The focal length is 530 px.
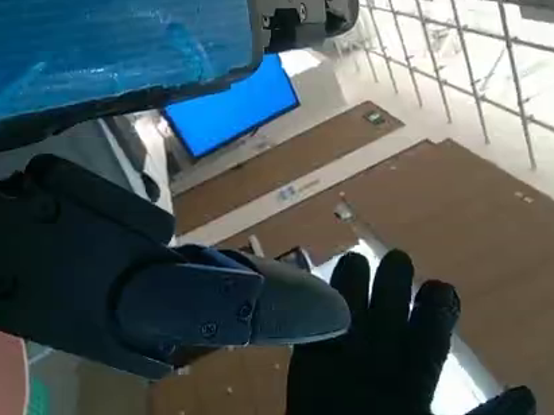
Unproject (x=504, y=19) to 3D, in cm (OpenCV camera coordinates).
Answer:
(167.2, -138.2, 383.3)

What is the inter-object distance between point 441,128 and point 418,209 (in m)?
1.209

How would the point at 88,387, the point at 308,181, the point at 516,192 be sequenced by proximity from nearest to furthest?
the point at 88,387, the point at 516,192, the point at 308,181

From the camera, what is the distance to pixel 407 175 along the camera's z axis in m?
3.988

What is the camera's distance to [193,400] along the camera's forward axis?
2.809 m

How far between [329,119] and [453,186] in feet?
6.751

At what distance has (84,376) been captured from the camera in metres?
2.424

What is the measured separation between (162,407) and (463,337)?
1602 millimetres

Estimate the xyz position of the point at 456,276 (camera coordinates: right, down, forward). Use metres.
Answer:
(1.007, 0.388, 3.008)

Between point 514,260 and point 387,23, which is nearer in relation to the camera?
point 514,260

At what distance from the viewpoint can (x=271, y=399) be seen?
8.704 ft

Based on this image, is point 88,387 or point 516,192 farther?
point 516,192

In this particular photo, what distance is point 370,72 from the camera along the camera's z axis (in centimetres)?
590.0

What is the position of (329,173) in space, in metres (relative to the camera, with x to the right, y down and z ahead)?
(0.448, -0.298, 4.530)

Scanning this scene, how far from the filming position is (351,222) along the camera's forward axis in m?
3.843

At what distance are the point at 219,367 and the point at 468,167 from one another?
7.265ft

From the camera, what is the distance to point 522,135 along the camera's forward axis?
4.019m

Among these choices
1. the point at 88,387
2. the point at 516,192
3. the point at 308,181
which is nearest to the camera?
the point at 88,387

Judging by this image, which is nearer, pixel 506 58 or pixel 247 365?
pixel 247 365

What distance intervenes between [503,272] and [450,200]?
78.6cm

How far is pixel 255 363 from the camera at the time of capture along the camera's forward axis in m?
2.892

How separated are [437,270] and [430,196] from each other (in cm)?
75.0

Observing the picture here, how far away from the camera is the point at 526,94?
13.044 feet
